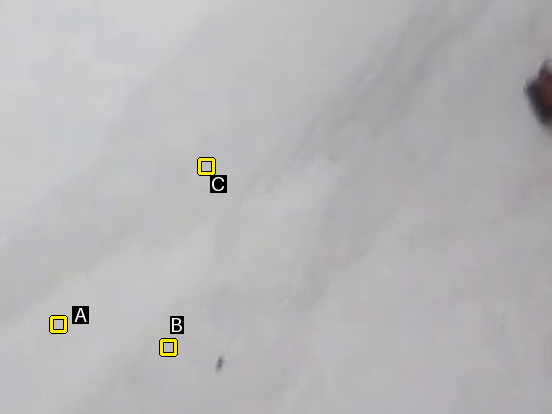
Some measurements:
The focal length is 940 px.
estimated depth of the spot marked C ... 386 millimetres
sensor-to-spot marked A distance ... 387 millimetres
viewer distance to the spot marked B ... 353 millimetres
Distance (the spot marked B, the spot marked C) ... 78 millimetres
